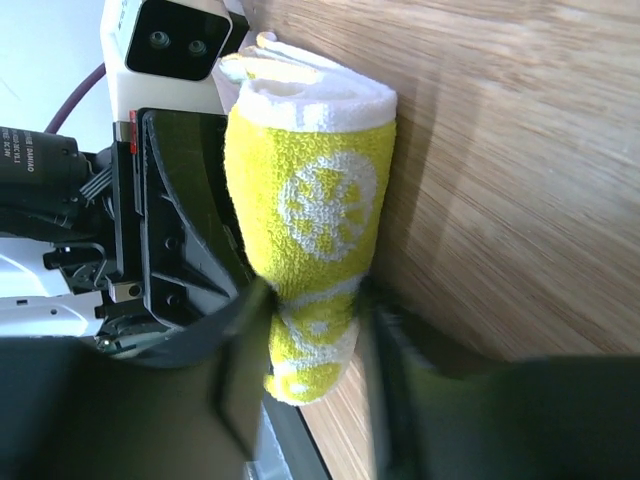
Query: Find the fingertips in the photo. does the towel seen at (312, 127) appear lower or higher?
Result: higher
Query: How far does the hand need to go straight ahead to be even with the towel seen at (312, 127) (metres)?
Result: 0.005
